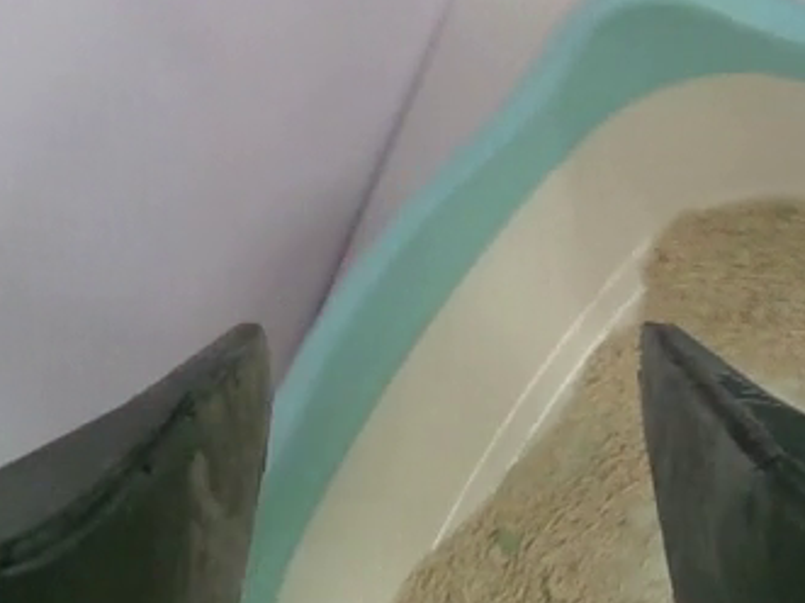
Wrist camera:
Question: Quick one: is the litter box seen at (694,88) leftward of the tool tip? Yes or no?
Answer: No

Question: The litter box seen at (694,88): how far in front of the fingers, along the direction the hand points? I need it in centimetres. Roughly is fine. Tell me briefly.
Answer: 20 cm or so.

